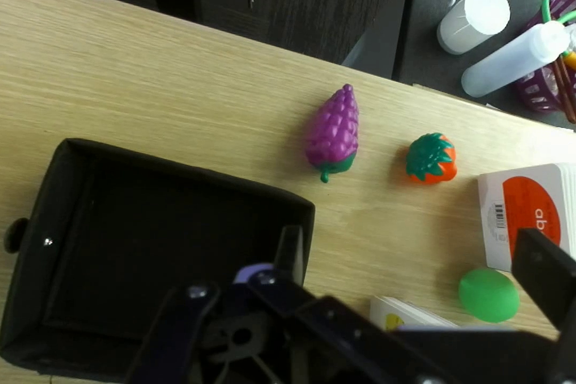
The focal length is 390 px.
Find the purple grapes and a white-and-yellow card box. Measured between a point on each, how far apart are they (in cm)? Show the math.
Purple grapes: pixel (337, 130), depth ≈ 30.7 cm
White-and-yellow card box: pixel (404, 314), depth ≈ 29.3 cm
Gap across the image ≈ 14.9 cm
Depth gap = 30.7 − 29.3 = 1.4 cm
Straight-line distance = √(gap across the image² + depth gap²) = √(14.9² + 1.4²) = 15.0 cm
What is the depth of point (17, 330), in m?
0.242
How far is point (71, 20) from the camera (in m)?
0.300
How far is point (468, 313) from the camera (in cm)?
38.2
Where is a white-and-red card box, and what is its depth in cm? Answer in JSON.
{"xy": [521, 208], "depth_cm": 33.3}
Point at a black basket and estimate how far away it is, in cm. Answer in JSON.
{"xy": [157, 230], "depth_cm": 30.5}
